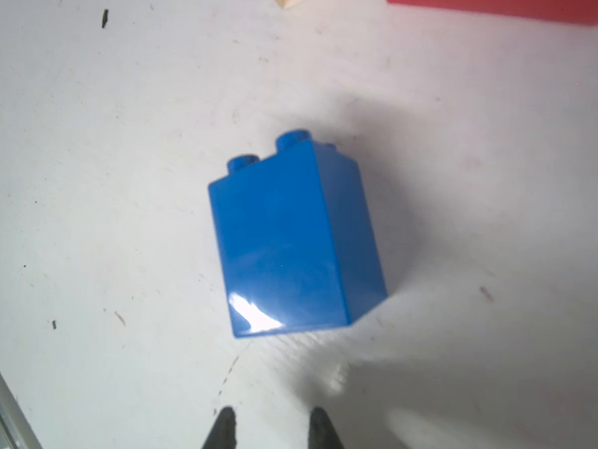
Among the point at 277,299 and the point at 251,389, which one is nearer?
the point at 277,299

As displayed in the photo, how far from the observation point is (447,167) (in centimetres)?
8.9

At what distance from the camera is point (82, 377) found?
0.559 feet

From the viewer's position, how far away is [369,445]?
100 millimetres

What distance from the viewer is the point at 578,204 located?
7.8 centimetres

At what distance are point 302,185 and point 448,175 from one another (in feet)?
0.126

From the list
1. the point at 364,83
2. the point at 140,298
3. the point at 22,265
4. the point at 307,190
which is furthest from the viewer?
the point at 22,265

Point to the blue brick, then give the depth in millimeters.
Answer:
[296,238], 77 millimeters

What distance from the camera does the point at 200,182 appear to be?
0.128 m

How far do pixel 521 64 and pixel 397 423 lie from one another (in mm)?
90

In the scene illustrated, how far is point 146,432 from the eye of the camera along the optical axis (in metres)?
0.145

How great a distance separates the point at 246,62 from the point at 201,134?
3.0 cm

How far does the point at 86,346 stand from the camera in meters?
0.168

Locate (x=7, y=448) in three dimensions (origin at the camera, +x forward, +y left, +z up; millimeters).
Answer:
(215, 210, -151)

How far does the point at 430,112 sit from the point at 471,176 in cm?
1.8

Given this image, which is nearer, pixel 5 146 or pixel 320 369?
pixel 320 369

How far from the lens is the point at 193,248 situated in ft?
0.426

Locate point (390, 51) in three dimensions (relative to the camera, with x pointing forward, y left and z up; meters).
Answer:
(0.095, -0.024, 0.043)
